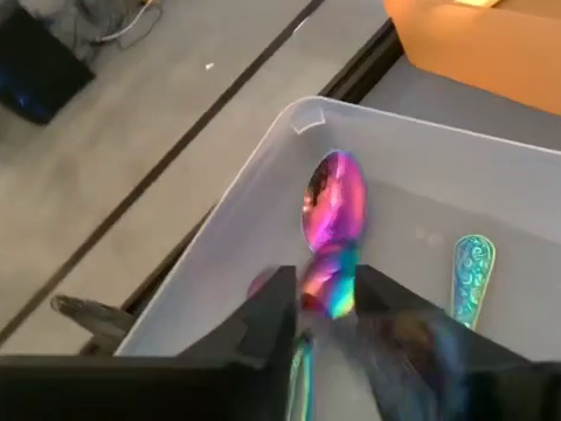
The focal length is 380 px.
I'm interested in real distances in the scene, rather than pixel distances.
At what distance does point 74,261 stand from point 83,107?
3.440ft

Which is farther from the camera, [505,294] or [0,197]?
[0,197]

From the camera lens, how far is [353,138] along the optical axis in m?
0.22

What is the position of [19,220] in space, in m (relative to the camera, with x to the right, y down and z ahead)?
(-1.329, 0.051, 1.937)

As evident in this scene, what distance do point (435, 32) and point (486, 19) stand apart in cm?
3.9

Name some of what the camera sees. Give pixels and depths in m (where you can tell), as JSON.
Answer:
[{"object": "iridescent spoon", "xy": [334, 201], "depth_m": 0.223}, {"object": "clear tray", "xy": [297, 123]}]

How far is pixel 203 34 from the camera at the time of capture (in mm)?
2084

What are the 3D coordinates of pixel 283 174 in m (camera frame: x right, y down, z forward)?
(0.002, -0.022, 0.237)

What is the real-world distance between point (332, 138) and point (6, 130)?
2.92 m

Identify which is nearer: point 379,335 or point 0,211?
point 379,335

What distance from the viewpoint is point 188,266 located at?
21.2cm

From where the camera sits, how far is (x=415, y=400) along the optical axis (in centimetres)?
6.4

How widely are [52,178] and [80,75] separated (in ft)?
2.36

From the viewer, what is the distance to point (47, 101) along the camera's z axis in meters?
2.24

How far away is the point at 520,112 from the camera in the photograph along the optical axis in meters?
0.23

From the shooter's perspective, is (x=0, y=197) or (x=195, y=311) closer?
(x=195, y=311)

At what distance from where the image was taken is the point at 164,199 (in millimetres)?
1584

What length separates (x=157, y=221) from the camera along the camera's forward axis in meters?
1.53
